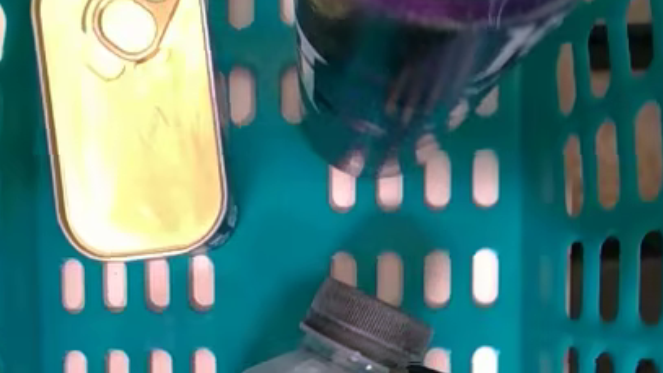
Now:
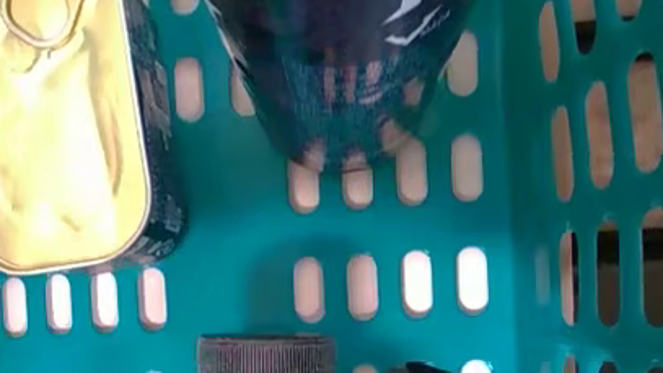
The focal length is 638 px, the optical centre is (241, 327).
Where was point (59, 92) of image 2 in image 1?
[143, 99]
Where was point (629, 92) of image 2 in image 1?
[636, 132]
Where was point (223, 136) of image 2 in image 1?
[271, 139]
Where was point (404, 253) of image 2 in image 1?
[428, 251]
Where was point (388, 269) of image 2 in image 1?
[413, 264]
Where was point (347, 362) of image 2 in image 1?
hidden
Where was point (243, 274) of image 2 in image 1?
[285, 264]
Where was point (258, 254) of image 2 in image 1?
[299, 247]
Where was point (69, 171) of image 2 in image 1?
[151, 171]
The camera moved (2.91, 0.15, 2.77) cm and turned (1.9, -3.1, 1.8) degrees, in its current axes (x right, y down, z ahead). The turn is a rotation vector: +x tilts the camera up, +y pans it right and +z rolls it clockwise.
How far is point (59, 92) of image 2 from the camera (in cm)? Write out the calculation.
Match in image 1: (143, 99)
Lens distortion: small
Corrected for the turn = (143, 99) rotated by (-1.9, 3.1, -1.8) degrees = (172, 127)
Shift in x = 172 - 59 = 113 px
Pixels from centre = 172 - 241 = -69 px
Depth = (focal length * move right - pixels from centre * move ahead) / shift = (638 * 2.91 - (-69) * 2.77) / 113 = (1856.58 - (-191.13)) / 113 = 2047.71 / 113 = 18.1 cm
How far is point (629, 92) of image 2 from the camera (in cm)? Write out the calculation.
Match in image 1: (636, 132)
Lens distortion: small
Corrected for the turn = (636, 132) rotated by (-1.9, 3.1, -1.8) degrees = (675, 135)
Shift in x = 675 - 629 = 46 px
Pixels from centre = 675 - 241 = 434 px
Depth = (focal length * move right - pixels from centre * move ahead) / shift = (638 * 2.91 - 434 * 2.77) / 46 = (1856.58 - 1202.18) / 46 = 654.4 / 46 = 14.2 cm
